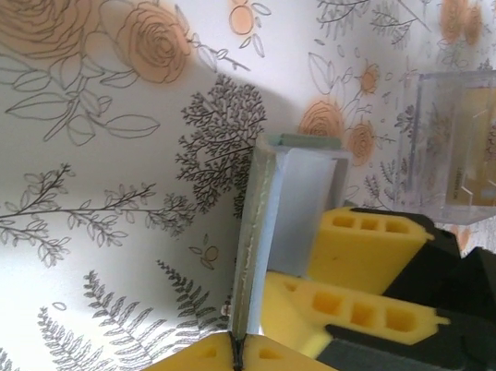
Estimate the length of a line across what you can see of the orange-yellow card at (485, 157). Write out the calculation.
Actual size ≈ 8.4 cm
Opposite edges: (480, 204), (494, 86)
Size in pixels = sqrt((494 - 480)^2 + (204 - 86)^2) = 119 px
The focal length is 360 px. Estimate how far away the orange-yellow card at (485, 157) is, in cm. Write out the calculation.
Depth = focal length * actual size / size in pixels = 360 * 8.4 / 119 = 25.4 cm
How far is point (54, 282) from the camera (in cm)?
12.6
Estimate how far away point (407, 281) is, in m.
0.166
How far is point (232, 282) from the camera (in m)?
0.182
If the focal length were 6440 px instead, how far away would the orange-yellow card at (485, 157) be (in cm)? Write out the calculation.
Depth = focal length * actual size / size in pixels = 6440 * 8.4 / 119 = 454.6 cm
